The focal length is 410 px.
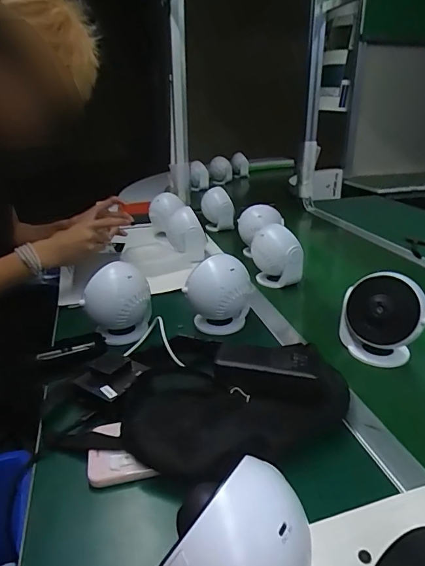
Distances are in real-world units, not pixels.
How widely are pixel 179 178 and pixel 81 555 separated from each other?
1134 millimetres

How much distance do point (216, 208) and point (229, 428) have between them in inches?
32.26

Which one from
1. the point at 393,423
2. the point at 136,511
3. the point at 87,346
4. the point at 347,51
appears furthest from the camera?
the point at 347,51

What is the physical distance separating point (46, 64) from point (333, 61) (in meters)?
1.44

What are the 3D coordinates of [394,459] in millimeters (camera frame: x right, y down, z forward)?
(189, 183, 430)

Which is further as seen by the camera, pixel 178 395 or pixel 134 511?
pixel 178 395

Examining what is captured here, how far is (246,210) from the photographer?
99.0cm

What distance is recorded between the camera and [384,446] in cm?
44.6

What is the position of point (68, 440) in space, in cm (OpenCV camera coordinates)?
(-16.0, 17.4, 45.8)

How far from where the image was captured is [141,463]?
0.42 metres

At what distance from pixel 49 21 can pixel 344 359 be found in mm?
691

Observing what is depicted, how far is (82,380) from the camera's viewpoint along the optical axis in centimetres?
51.9

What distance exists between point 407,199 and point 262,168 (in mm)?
757

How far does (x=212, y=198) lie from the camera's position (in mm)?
1186

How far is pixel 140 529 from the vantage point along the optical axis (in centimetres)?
37.8

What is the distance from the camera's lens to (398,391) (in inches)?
22.31

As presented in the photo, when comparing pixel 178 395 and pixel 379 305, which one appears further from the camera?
pixel 379 305

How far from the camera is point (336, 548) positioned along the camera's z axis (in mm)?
348

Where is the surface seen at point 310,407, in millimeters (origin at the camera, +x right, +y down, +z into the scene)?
(113, 143, 475)

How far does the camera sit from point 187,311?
82.7 cm

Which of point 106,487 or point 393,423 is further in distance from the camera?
point 393,423

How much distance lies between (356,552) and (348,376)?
290 mm

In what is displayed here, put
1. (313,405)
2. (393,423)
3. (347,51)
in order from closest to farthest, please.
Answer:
1. (313,405)
2. (393,423)
3. (347,51)
